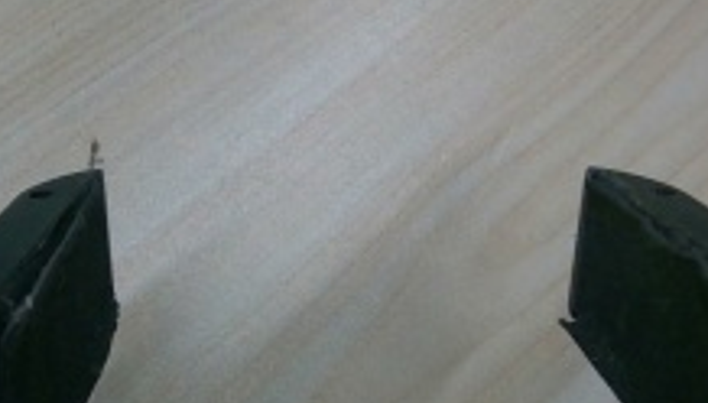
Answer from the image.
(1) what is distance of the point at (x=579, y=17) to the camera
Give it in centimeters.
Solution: 15.7 cm
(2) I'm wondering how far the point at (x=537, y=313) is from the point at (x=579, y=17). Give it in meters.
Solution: 0.068 m
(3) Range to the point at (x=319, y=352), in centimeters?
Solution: 12.0 cm
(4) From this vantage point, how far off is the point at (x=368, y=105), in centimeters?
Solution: 14.0 cm
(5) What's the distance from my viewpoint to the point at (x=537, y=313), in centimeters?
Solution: 13.0 cm
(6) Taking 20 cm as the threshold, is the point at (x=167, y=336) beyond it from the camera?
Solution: No
